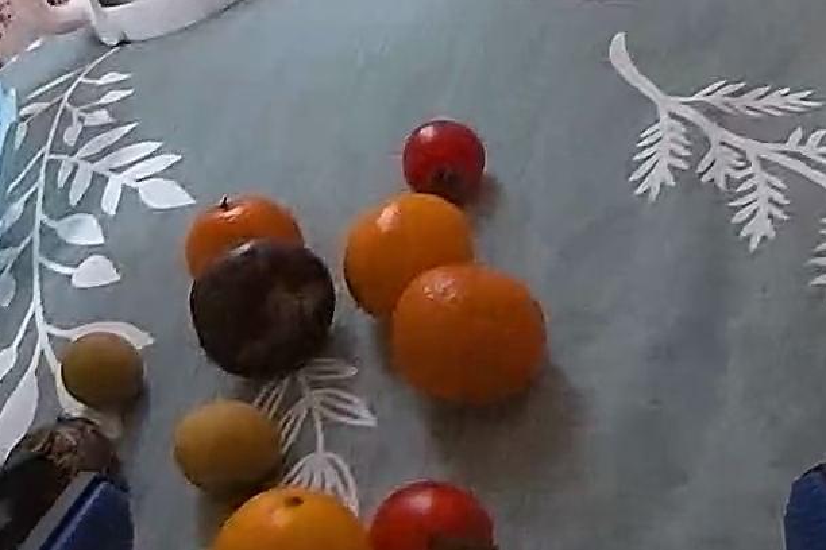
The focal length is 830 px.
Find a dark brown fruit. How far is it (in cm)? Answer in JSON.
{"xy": [259, 303], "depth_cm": 23.0}
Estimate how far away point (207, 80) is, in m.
0.428
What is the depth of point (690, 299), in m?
0.225
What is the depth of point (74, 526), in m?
0.094
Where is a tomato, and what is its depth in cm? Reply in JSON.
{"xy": [447, 163], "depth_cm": 28.0}
